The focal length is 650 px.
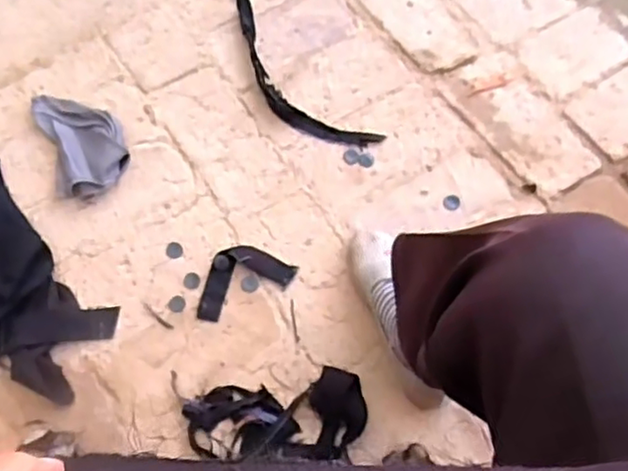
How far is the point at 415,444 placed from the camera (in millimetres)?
756

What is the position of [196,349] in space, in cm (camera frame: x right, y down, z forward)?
(-14.7, 14.2, 79.4)

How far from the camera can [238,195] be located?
0.883m

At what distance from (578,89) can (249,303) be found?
1.848 ft

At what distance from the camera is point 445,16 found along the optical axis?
40.73 inches

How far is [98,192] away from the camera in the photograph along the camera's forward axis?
2.833 ft

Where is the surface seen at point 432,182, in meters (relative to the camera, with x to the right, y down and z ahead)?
(0.159, -0.071, 0.910)

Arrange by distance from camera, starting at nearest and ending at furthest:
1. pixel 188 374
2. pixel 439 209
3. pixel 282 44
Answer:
1. pixel 188 374
2. pixel 439 209
3. pixel 282 44

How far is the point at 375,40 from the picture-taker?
3.285 ft

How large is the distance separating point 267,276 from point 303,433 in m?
0.202

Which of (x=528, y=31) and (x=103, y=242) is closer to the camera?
(x=103, y=242)

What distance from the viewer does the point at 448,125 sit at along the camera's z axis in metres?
0.949

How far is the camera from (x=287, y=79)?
958 mm

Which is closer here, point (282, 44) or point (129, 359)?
point (129, 359)

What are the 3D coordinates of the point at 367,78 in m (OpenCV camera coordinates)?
(0.075, -0.226, 0.969)

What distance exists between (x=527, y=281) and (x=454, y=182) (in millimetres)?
563

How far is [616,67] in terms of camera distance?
3.286 feet

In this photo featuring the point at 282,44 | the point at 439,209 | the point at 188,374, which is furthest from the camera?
the point at 282,44

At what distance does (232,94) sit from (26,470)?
0.793 metres

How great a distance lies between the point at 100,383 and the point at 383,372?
0.349 meters

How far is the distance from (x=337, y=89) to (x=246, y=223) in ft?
0.814

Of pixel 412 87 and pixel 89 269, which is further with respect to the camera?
pixel 412 87

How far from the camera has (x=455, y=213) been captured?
890 mm
